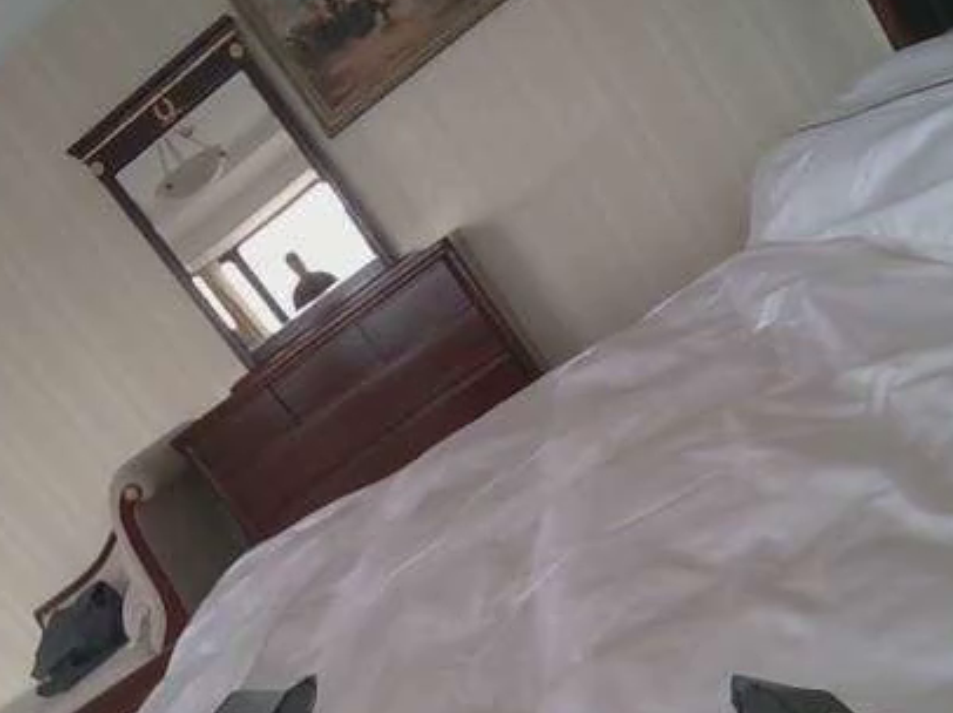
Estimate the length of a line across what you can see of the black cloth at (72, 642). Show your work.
Physical size ≈ 40.1 cm
Edges: (32, 673), (120, 606)
Size in the image = √((120 − 32)² + (673 − 606)²) = 111 px
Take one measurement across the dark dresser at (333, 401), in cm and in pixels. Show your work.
Physical size ≈ 110.4 cm
Edges: (212, 481), (489, 300)
Size in the image = √((489 − 212)² + (481 − 300)²) = 331 px
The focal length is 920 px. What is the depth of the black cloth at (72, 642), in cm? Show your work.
Distance from the camera = focal length × physical size ÷ size in the image = 920 × 40.1 ÷ 111 = 332.4 cm
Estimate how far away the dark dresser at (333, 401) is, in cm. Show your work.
Distance from the camera = focal length × physical size ÷ size in the image = 920 × 110.4 ÷ 331 = 306.9 cm
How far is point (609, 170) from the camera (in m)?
3.184
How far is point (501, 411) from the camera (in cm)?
142.5
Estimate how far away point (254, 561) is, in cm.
155.5
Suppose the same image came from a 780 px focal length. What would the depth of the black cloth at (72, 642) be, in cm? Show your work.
Distance from the camera = focal length × physical size ÷ size in the image = 780 × 40.1 ÷ 111 = 281.8 cm
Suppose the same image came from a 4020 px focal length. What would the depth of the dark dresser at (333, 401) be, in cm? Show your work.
Distance from the camera = focal length × physical size ÷ size in the image = 4020 × 110.4 ÷ 331 = 1340.8 cm
